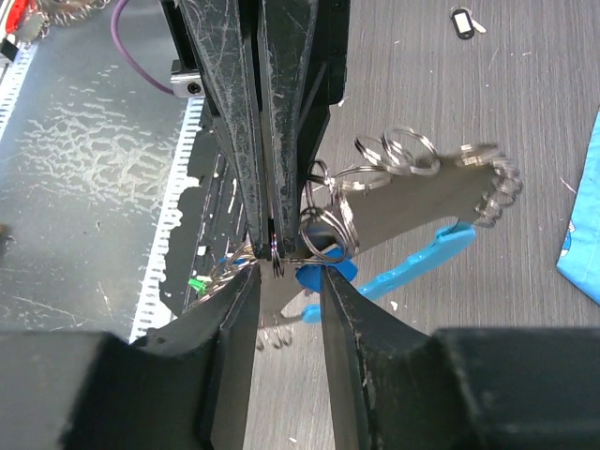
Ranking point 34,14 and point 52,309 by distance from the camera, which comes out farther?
Point 34,14
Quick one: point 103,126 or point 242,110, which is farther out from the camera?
Point 103,126
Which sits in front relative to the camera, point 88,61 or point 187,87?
Point 187,87
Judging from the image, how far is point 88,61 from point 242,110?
0.667 m
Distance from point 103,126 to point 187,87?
0.495 m
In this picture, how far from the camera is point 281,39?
0.108 m
